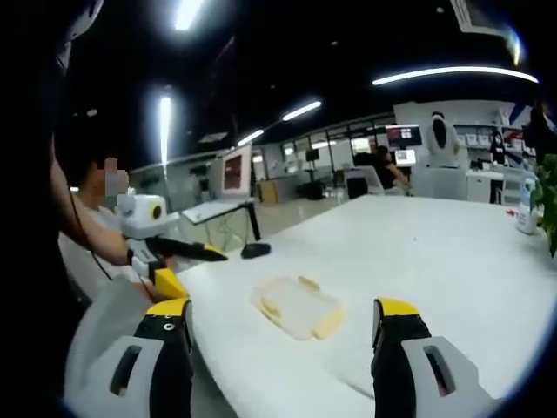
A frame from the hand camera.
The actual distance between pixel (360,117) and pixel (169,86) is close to 4.8 m.
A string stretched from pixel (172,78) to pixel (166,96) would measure 0.5 m.
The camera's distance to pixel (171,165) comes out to 4.3 m.
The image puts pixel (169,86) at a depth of 2.0 m.
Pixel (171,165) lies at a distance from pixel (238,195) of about 4.7 m.
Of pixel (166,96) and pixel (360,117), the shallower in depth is pixel (166,96).
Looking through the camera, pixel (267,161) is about 5.2 m away.
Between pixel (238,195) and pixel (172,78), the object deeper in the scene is pixel (172,78).
